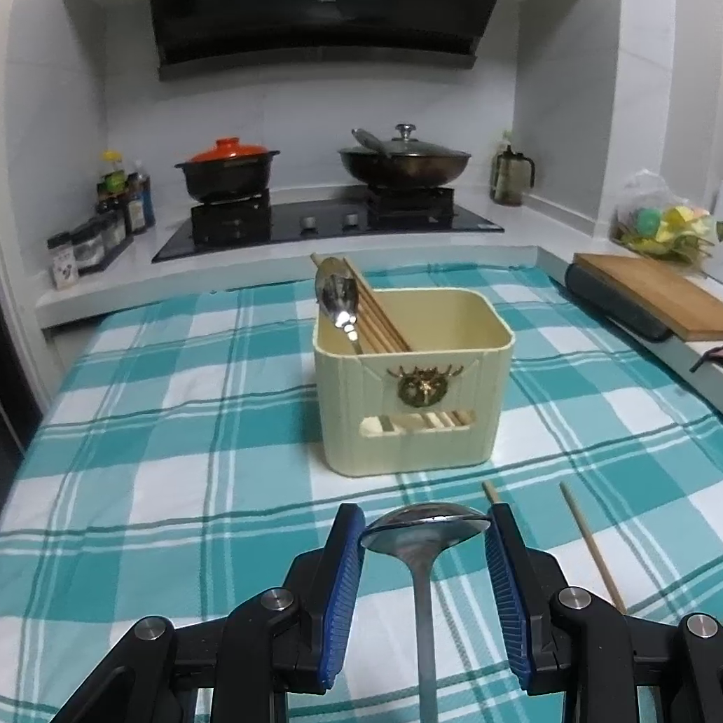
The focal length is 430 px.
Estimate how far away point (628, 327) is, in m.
0.614
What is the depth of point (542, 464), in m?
0.405
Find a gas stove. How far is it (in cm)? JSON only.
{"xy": [248, 222], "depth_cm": 85.6}
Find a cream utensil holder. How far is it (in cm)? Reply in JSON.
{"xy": [458, 333], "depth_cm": 44.3}
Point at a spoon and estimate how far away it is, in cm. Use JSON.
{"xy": [415, 535], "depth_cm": 10.6}
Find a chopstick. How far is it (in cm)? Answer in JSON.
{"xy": [579, 516], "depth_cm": 35.2}
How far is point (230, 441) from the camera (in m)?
0.404
